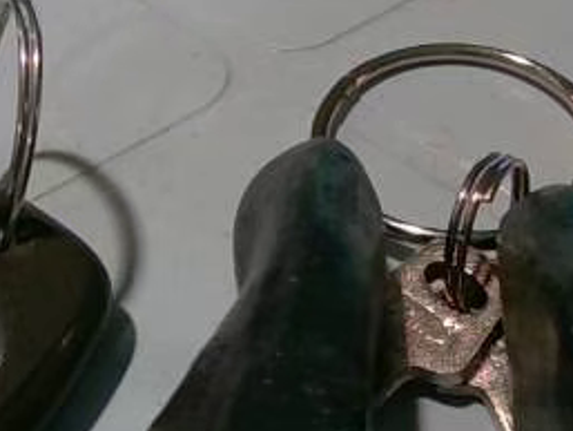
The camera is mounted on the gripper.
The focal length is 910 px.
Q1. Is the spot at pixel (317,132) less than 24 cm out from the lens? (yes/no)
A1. yes

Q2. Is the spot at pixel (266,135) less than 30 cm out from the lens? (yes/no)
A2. yes

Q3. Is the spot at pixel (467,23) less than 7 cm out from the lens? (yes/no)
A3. no

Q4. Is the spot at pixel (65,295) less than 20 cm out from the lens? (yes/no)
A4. yes

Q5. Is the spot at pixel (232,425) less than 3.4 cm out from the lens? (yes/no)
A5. no

